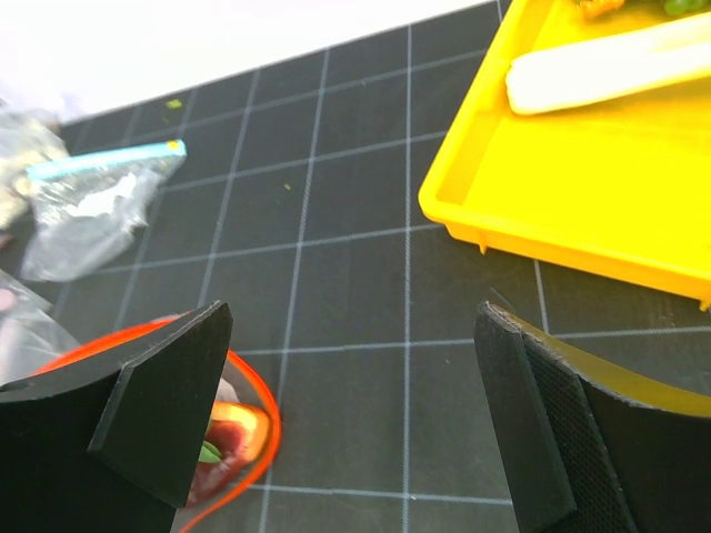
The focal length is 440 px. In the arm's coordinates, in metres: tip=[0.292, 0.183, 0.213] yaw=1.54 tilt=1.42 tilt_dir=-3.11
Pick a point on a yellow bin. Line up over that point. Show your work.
Yellow bin: pixel (598, 189)
Where the gripper would land: (453, 425)
Error right in the image ≈ 0.137 m
Error up in the image ≈ 0.172 m
Image right, in the arm's axes = (cos(yaw), sin(yaw)) = (cos(1.54), sin(1.54)) = (0.031, 1.000)
Image up, in the arm's axes = (-sin(yaw), cos(yaw)) = (-1.000, 0.031)
Move = error right × image right + error up × image up = 0.137 × (0.031, 1.000) + 0.172 × (-1.000, 0.031) = (-0.168, 0.142) m
Goal = tip + move = (0.292, 0.183) + (-0.168, 0.142) = (0.124, 0.325) m
Length of the move = √((-0.168)² + 0.142²) = 0.220 m
Lined up before the move (within 0.02 m)? 0.220 ≥ 0.02, so no
